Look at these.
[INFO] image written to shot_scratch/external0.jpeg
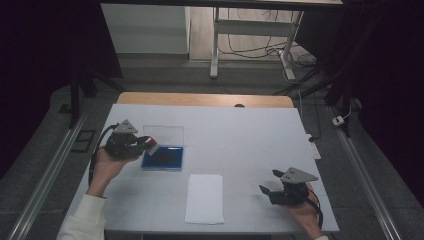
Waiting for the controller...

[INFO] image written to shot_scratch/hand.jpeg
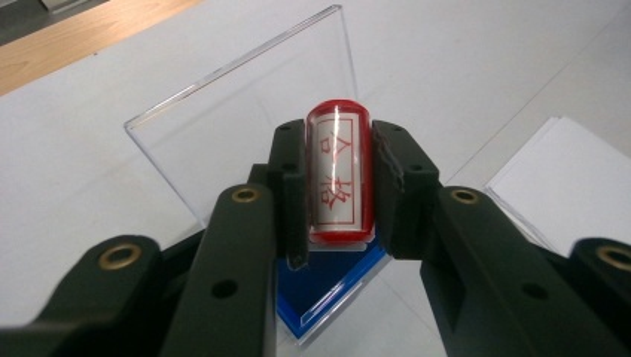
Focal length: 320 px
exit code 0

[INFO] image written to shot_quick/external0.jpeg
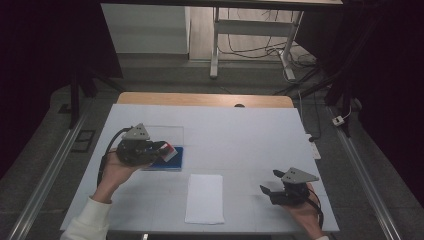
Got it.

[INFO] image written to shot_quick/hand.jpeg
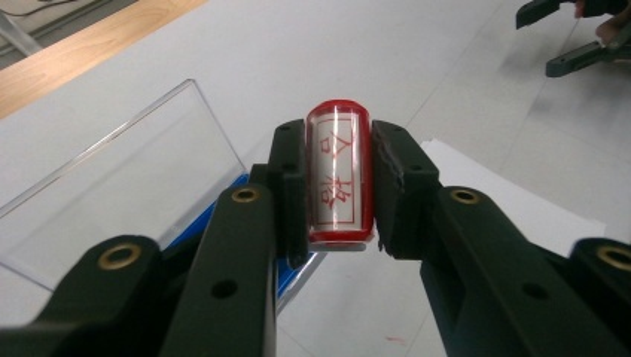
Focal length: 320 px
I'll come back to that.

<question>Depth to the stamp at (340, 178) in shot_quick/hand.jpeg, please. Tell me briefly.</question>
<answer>0.102 m.</answer>
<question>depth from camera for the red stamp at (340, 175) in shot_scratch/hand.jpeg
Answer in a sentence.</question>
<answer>It's roughly 0.102 m from the lens.</answer>
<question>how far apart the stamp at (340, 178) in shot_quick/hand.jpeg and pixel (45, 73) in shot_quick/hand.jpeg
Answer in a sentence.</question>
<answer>It comes to 0.420 m.</answer>
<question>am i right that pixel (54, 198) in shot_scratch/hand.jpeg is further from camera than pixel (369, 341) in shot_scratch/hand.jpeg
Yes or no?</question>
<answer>Yes.</answer>
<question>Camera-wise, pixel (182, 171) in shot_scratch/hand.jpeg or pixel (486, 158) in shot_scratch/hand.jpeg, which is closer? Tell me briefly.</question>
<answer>Pixel (182, 171) in shot_scratch/hand.jpeg, I think.</answer>
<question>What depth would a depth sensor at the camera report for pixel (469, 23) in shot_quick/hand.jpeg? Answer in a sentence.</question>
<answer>Pixel (469, 23) in shot_quick/hand.jpeg sits about 0.408 m away.</answer>
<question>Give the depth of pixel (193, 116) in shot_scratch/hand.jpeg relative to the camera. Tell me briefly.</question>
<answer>Roughly 0.184 m.</answer>
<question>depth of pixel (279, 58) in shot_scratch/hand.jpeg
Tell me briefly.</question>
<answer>0.209 m, roughly.</answer>
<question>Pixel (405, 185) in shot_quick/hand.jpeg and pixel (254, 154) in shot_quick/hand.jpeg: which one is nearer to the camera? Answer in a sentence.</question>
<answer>It looks like pixel (405, 185) in shot_quick/hand.jpeg is nearer.</answer>
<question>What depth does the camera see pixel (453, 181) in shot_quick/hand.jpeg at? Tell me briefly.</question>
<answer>Approximately 0.275 m.</answer>
